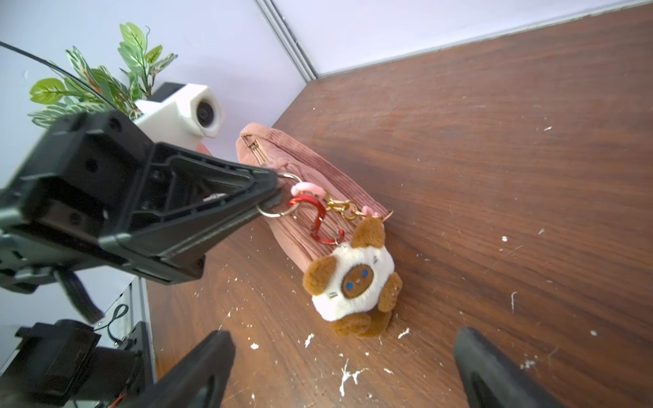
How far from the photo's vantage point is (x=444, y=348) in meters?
0.185

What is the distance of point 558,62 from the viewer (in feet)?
0.958

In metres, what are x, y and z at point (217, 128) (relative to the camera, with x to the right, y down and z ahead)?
(-0.110, -0.067, 0.211)

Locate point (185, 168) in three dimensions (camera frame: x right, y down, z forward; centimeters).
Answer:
(-10.6, -2.4, 16.0)

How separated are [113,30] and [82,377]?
62.4 centimetres

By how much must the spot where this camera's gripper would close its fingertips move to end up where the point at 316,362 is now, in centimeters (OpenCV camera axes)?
(-2.0, 9.9, 13.7)

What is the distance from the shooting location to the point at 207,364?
0.267 ft

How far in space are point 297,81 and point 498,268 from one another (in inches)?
30.98

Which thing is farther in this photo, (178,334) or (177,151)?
(178,334)

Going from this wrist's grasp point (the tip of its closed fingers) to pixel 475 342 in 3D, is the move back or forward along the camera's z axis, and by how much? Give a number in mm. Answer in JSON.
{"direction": "back", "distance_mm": 18}

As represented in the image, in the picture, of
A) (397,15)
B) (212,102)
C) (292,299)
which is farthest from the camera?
(397,15)

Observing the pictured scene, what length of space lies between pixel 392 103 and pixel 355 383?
42.5cm

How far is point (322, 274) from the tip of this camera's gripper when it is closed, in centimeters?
7.3

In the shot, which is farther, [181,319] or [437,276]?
[181,319]

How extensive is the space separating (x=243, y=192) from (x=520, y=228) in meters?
0.234

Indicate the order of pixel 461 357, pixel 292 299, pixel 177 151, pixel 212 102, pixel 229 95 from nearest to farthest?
pixel 461 357 → pixel 177 151 → pixel 212 102 → pixel 292 299 → pixel 229 95

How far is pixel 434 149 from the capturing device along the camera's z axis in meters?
0.320

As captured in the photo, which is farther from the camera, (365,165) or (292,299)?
(365,165)

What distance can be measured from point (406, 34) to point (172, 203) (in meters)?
0.533

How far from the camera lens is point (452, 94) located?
14.49 inches

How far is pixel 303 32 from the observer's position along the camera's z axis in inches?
26.09

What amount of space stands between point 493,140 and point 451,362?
0.235m

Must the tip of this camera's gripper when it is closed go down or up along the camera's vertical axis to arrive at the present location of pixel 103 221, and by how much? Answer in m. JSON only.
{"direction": "up", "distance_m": 0.042}

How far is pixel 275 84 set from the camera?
2.439 feet

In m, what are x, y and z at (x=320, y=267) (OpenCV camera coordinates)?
(-0.011, 0.042, 0.167)

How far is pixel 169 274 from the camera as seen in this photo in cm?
15.0

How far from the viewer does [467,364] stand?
0.079 m
